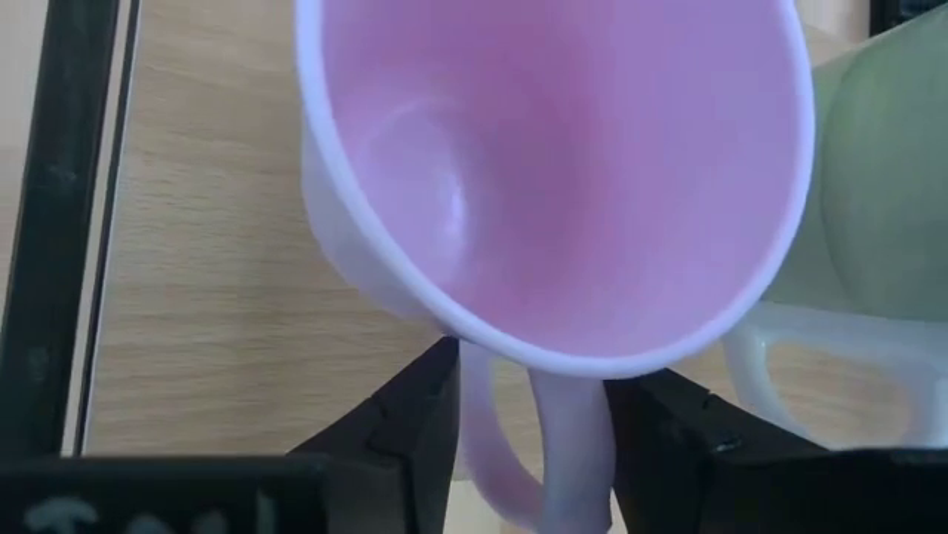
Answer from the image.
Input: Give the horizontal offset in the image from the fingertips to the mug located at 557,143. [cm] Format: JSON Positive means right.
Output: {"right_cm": 1.3}
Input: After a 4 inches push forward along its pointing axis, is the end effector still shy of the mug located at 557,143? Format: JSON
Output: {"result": false}
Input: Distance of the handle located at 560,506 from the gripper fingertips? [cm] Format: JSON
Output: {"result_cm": 3.3}
